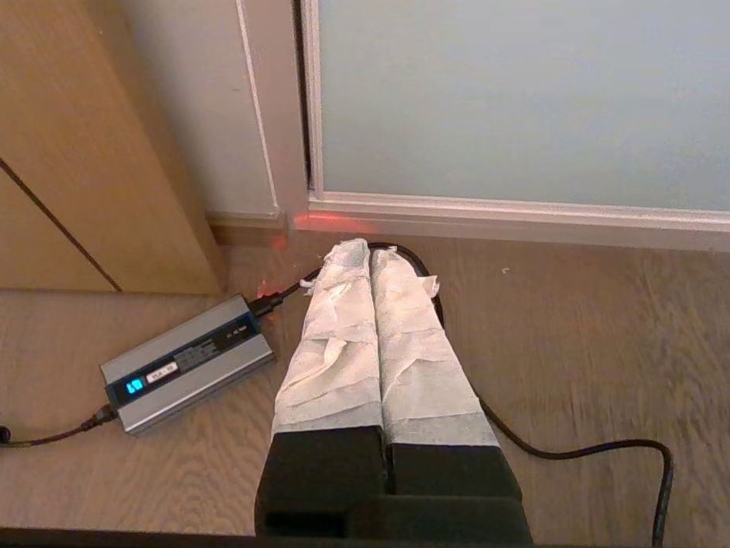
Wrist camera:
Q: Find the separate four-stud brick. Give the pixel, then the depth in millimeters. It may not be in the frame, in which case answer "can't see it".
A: can't see it
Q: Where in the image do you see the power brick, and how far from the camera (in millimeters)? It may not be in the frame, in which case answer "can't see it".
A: (187,363), 655 millimeters
